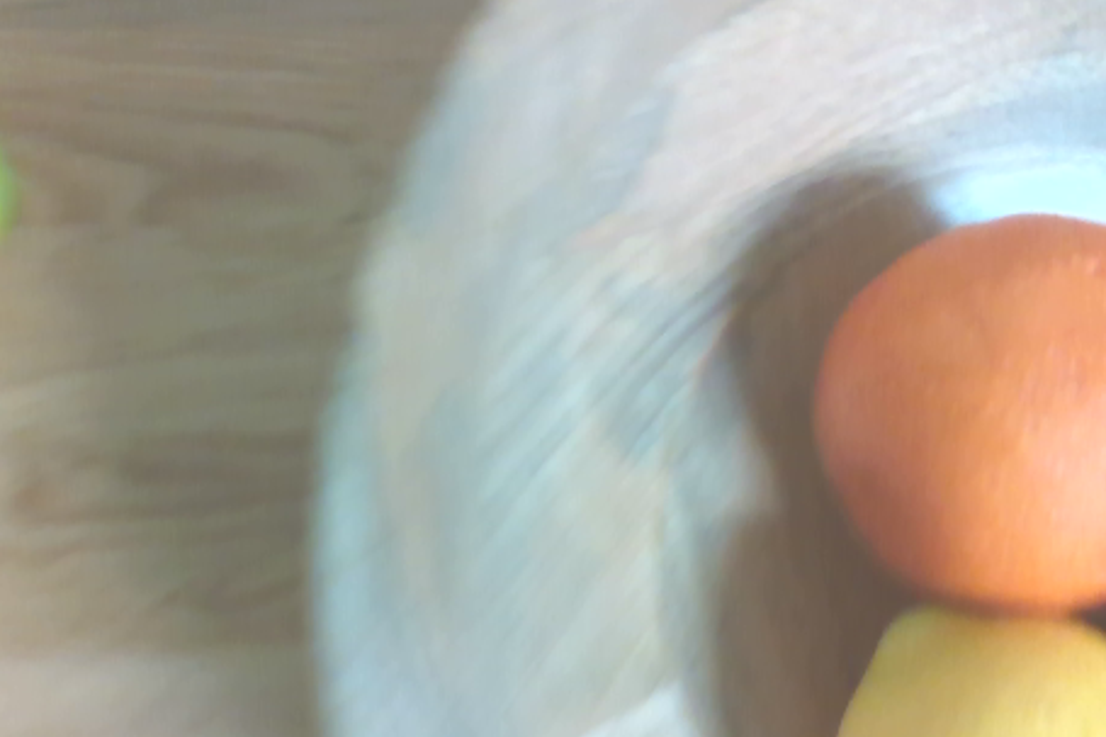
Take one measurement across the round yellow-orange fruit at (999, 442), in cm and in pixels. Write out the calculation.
Actual size ≈ 7.8 cm
Endpoints: (999, 220), (999, 606)
Size in pixels = 606 - 220 = 386 px
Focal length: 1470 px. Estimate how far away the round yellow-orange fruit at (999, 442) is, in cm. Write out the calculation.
Distance = focal length × actual size / size in pixels = 1470 × 7.8 / 386 = 29.7 cm
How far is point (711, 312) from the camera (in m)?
0.344
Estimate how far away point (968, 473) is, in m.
0.288
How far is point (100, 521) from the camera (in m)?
0.347
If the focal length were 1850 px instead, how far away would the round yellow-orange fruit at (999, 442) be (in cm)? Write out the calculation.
Distance = focal length × actual size / size in pixels = 1850 × 7.8 / 386 = 37.4 cm
